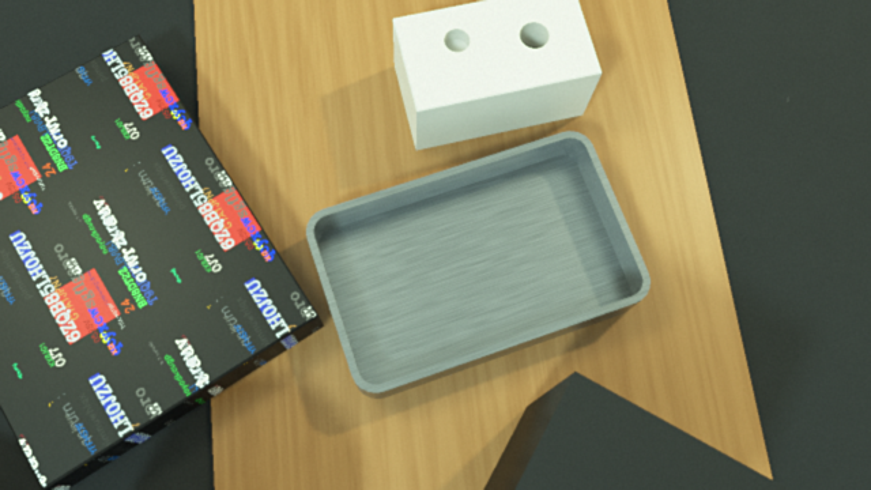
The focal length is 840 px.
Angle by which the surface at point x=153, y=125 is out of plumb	90 degrees
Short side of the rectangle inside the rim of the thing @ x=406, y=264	7cm
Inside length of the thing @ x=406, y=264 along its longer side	11cm
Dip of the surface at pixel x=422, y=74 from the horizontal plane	0 degrees
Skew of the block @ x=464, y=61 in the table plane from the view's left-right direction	14 degrees
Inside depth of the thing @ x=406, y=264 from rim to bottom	2cm
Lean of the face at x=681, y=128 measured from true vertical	90 degrees
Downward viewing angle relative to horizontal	74 degrees
